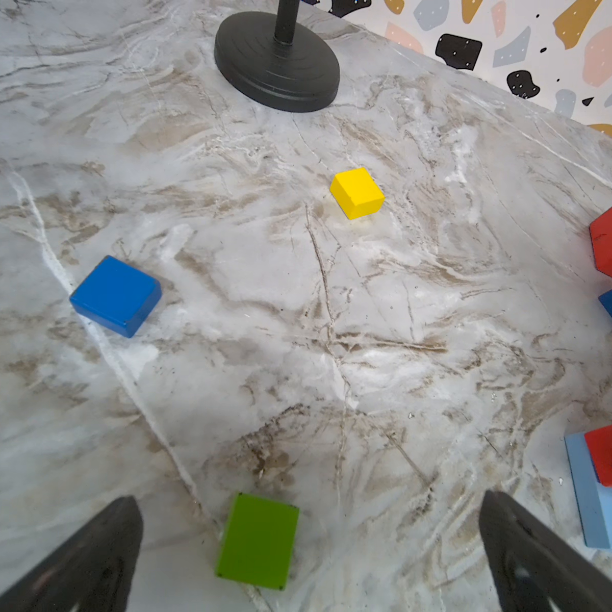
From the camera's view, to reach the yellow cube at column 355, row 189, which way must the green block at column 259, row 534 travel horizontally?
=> right
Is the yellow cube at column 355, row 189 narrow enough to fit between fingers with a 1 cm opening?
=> Nope.
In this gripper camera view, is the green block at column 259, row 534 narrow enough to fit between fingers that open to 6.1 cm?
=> Yep.
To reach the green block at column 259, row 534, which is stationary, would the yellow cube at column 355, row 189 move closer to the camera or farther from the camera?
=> closer
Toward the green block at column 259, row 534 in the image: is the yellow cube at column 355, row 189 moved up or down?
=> down
